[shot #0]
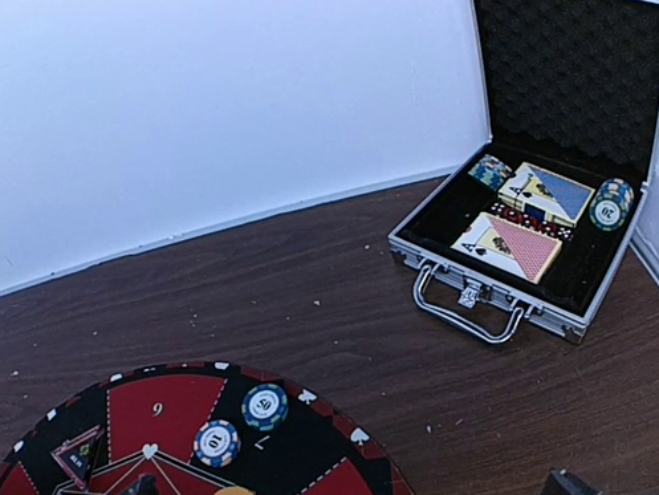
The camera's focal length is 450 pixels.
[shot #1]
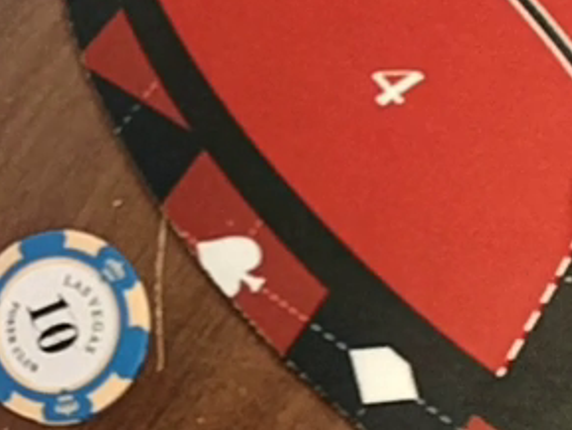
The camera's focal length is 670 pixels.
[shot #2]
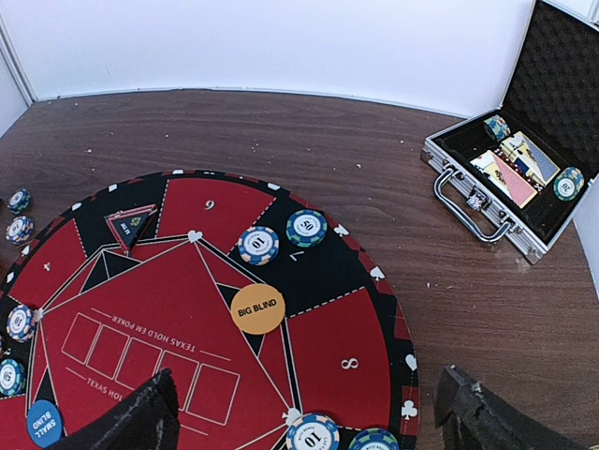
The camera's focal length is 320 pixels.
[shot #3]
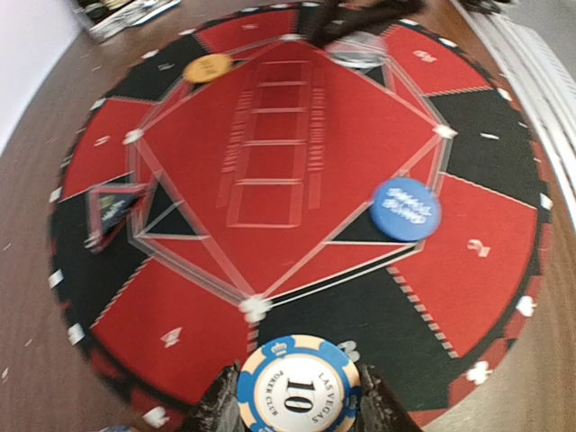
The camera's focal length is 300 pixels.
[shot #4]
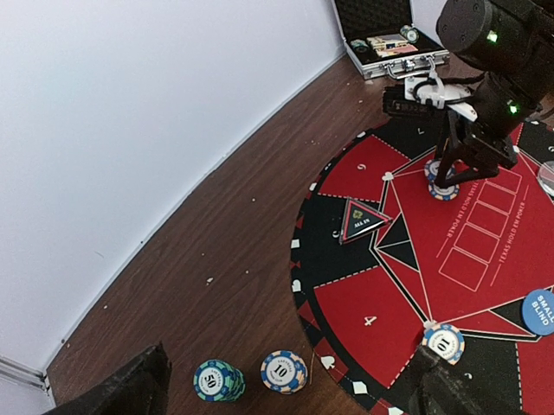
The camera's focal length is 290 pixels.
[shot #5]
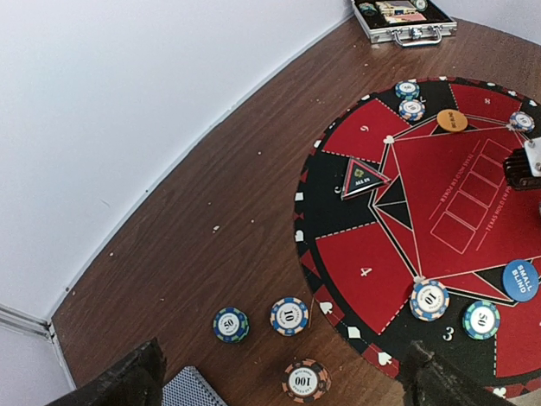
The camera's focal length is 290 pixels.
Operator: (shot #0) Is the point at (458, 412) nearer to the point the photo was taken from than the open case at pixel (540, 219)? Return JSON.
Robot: {"answer": true}
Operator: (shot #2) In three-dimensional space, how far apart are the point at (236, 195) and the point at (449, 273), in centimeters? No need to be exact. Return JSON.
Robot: {"answer_cm": 25}
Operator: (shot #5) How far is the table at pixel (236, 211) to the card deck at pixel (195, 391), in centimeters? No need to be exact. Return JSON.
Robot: {"answer_cm": 24}
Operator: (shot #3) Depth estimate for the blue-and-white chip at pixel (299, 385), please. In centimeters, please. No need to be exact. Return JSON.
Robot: {"answer_cm": 9}
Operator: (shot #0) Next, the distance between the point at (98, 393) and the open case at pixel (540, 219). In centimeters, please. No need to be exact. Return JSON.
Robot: {"answer_cm": 49}
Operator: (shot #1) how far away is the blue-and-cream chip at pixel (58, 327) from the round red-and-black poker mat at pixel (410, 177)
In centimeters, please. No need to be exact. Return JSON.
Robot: {"answer_cm": 8}
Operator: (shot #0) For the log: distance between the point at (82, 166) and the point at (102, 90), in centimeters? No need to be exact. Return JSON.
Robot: {"answer_cm": 11}
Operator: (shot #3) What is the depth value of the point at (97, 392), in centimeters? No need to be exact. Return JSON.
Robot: {"answer_cm": 17}
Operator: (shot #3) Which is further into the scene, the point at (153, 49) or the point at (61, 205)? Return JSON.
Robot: {"answer": "point at (153, 49)"}
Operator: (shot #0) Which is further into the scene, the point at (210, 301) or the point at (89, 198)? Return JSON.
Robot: {"answer": "point at (89, 198)"}
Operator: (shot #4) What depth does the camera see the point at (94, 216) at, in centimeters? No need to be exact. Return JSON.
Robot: {"answer_cm": 42}
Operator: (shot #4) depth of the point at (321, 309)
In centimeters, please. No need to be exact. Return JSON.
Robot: {"answer_cm": 30}
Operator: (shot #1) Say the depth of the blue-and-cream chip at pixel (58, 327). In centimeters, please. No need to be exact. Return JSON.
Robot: {"answer_cm": 13}
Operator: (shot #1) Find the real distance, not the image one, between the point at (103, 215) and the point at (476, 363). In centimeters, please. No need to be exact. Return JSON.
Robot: {"answer_cm": 9}
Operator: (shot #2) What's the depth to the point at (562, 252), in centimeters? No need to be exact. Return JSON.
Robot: {"answer_cm": 31}
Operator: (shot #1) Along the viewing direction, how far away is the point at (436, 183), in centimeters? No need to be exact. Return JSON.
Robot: {"answer_cm": 15}
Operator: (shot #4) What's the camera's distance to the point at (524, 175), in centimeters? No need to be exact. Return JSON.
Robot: {"answer_cm": 29}
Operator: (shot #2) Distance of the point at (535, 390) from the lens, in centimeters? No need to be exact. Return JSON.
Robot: {"answer_cm": 22}
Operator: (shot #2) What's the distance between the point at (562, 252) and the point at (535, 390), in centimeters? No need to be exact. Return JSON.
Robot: {"answer_cm": 19}
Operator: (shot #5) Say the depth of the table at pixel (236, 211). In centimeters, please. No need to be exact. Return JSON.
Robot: {"answer_cm": 41}
